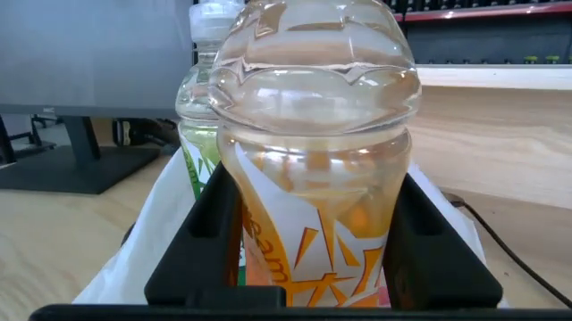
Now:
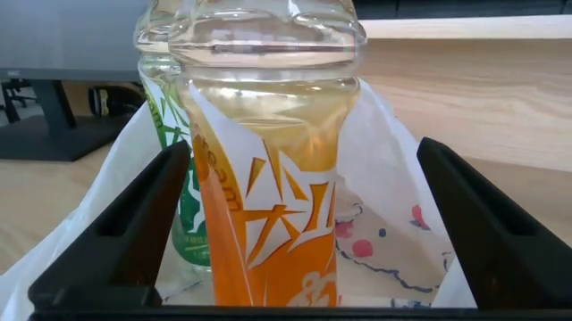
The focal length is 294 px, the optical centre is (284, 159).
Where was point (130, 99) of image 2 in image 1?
[151, 129]
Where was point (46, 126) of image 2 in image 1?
[73, 159]
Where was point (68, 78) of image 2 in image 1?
[97, 114]
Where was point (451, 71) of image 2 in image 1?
[465, 111]
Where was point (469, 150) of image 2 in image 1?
[486, 188]
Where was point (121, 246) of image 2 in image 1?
on the gripper
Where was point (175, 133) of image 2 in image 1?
hidden
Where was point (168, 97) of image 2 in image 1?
[205, 158]
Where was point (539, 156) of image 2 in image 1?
[559, 196]
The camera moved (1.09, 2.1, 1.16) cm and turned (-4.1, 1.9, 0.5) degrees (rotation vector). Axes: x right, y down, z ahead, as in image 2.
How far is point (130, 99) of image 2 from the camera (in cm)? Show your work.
In image 1: (151, 129)
Lens distortion: small
With the camera's turn undone = (151, 129) rotated by (4.1, -1.9, -0.5) degrees = (137, 108)
Parallax in y = 108 - 99 = 9 px, too small to triangulate
Depth by eye ≈ 61.4 cm
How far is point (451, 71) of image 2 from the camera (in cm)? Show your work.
In image 1: (465, 111)
Lens distortion: small
With the camera's turn undone = (465, 111) rotated by (4.1, -1.9, -0.5) degrees = (454, 89)
Parallax in y = 89 - 71 = 18 px
Pixels from centre = 89 - 159 = -70 px
Depth = (focal length · move down - pixels from centre · move ahead) / parallax = (294 · 2.1 - (-70) · 1.16) / 18 = (617.4 - (-81.2)) / 18 = 698.6 / 18 = 38.8 cm
